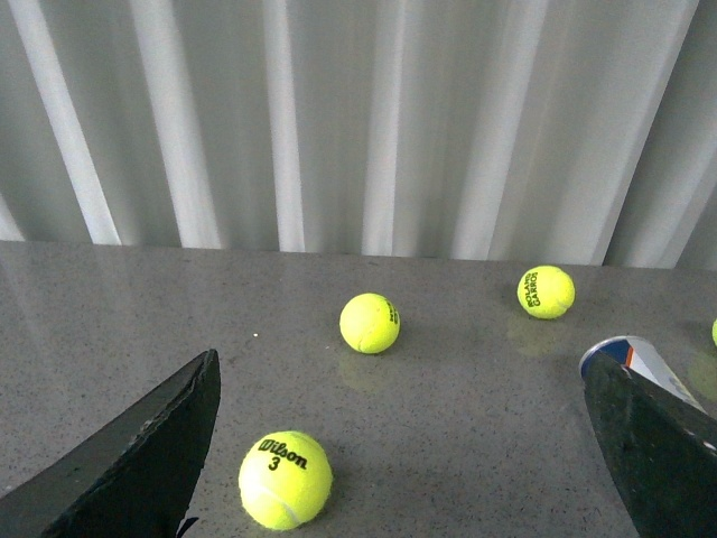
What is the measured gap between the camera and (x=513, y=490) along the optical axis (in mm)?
373

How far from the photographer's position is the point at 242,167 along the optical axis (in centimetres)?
67.2

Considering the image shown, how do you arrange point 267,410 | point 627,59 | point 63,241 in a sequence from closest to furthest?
point 267,410, point 627,59, point 63,241

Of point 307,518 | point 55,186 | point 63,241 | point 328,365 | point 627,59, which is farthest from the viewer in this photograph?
point 63,241

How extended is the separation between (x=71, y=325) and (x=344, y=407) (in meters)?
0.346

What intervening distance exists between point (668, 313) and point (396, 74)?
49.6cm

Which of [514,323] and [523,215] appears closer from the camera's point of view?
[514,323]

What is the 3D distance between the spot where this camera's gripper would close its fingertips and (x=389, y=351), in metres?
0.423

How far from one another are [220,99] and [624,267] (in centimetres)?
67.7

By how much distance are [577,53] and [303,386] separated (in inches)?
21.01

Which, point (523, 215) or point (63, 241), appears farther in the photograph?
point (63, 241)

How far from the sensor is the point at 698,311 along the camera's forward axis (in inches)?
24.75

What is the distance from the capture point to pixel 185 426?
0.082 meters

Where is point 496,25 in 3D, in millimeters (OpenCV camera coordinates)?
(172, -309, 548)

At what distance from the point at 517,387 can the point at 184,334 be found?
1.251 ft

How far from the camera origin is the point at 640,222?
0.697m

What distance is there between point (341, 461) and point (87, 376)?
11.00 inches

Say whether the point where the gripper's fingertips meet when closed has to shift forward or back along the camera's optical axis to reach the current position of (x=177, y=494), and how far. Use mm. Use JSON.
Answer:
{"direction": "back", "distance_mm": 20}

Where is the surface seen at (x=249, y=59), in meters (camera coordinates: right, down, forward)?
(-0.142, -0.282, 0.581)

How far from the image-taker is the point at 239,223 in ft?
2.362

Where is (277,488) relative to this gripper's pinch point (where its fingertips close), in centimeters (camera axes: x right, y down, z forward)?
(-6.5, 12.6, 20.6)

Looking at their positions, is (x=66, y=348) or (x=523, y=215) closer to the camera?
(x=66, y=348)

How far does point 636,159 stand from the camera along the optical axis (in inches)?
24.35

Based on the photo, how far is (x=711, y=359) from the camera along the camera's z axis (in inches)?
21.14

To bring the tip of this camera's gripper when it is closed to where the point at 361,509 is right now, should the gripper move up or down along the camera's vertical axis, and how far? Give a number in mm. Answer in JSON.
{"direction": "down", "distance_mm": 164}

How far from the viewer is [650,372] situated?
1.204 ft

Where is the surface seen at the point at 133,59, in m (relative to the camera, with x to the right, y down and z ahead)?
(-0.293, -0.282, 0.579)
